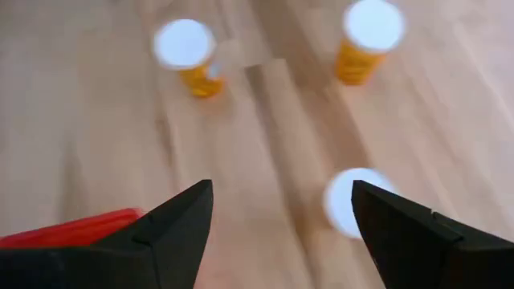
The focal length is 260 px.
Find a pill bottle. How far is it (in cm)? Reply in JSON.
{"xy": [185, 41], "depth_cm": 21.2}
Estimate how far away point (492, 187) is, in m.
0.23
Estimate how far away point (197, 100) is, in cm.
26.8
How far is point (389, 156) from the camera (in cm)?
24.0
